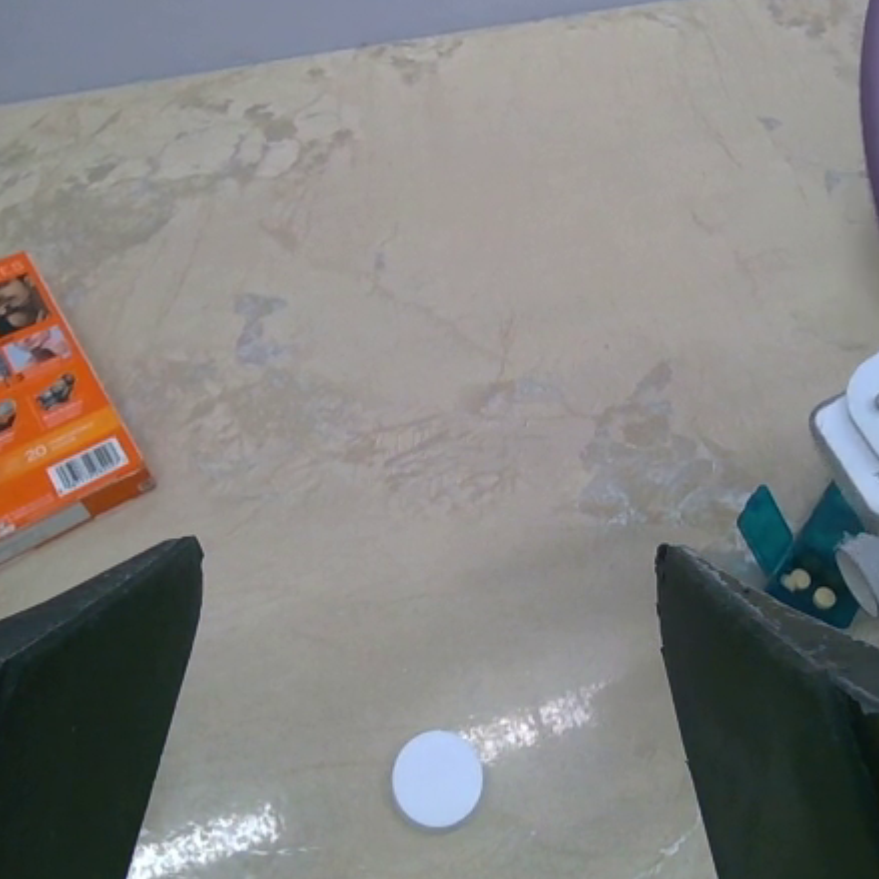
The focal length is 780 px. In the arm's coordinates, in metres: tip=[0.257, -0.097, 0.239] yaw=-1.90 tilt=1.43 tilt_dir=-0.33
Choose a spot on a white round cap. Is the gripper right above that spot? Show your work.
White round cap: at (437, 777)
Going straight down, the gripper lands at: (430, 777)
Error right in the image ≈ 0.003 m
Error up in the image ≈ 0.000 m
Image right, in the arm's axes = (cos(yaw), sin(yaw)) = (cos(-1.90), sin(-1.90)) = (-0.323, -0.946)
Image up, in the arm's axes = (-sin(yaw), cos(yaw)) = (0.946, -0.323)
Move = error right * image right + error up * image up = 0.003 * (-0.323, -0.946) + 0.000 * (0.946, -0.323) = (-0.001, -0.003) m
Goal = tip + move = (0.257, -0.097) + (-0.001, -0.003) = (0.256, -0.100) m
Length of the move = sqrt((-0.001)^2 + (-0.003)^2) = 0.003 m
Lined up (within 0.02 m)? 0.003 < 0.02, so yes
